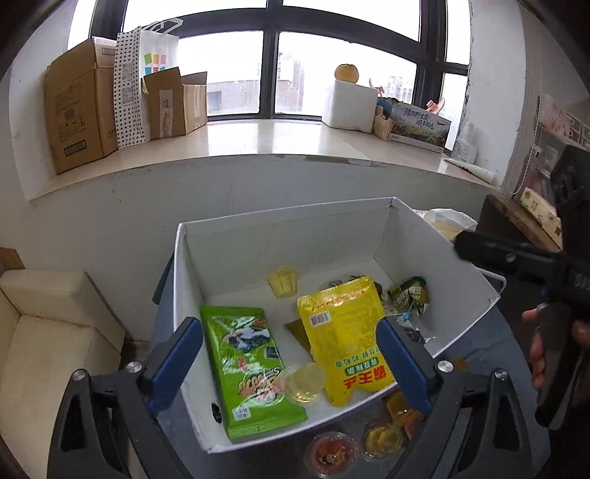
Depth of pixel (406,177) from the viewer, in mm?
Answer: 438 millimetres
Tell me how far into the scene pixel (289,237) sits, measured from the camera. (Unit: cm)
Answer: 27.1 centimetres
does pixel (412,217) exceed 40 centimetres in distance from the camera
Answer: no
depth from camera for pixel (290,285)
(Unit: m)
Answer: 0.295 metres
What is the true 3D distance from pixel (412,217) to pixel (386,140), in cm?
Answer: 51.1 centimetres
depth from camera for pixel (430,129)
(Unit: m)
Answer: 0.636 metres
